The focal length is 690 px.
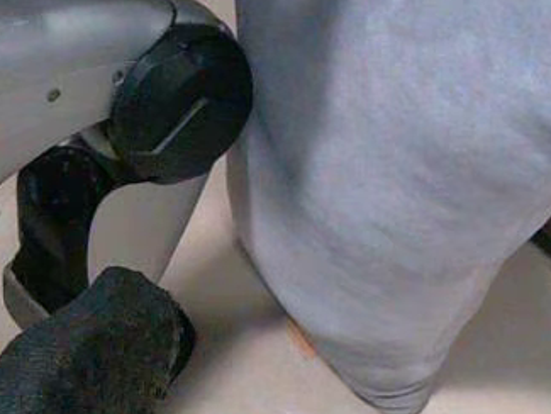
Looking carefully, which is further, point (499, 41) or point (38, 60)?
point (38, 60)

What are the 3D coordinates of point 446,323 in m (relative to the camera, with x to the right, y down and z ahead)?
(0.103, 0.070, 0.397)

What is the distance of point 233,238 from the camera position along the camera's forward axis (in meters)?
0.638

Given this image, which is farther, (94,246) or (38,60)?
(94,246)

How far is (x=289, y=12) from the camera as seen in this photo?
1.043ft

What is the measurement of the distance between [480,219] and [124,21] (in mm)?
181

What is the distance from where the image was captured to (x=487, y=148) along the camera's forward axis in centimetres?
25.6

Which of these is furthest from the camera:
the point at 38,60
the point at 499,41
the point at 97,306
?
the point at 38,60

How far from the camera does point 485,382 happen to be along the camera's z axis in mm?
540

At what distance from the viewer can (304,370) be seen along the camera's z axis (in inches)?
22.64

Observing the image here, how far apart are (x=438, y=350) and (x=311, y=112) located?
204 millimetres

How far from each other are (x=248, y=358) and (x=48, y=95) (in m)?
0.346

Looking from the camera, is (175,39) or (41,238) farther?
(41,238)

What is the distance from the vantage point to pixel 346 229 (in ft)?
1.138

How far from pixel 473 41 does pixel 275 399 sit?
398 mm

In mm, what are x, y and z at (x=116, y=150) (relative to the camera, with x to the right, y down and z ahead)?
(-79, -28, 356)

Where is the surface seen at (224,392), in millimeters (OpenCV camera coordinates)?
(-42, 158, 576)

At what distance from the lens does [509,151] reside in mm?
251

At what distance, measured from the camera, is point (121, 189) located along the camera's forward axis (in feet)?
1.299

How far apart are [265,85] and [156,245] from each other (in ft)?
0.509

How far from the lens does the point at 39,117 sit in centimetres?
30.2

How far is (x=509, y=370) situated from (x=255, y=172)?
29.1 cm

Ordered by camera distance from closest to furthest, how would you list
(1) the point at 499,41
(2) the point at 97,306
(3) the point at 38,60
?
(2) the point at 97,306
(1) the point at 499,41
(3) the point at 38,60
